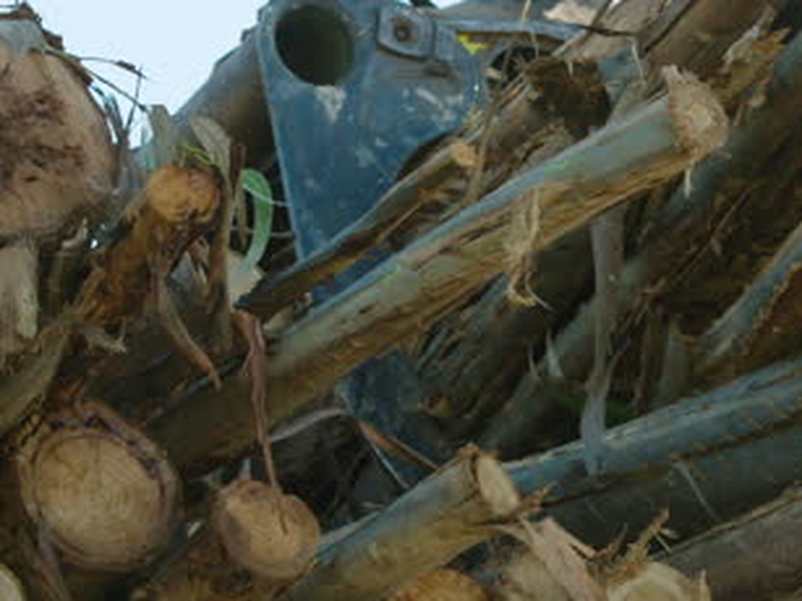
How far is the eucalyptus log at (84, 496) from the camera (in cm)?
313.3
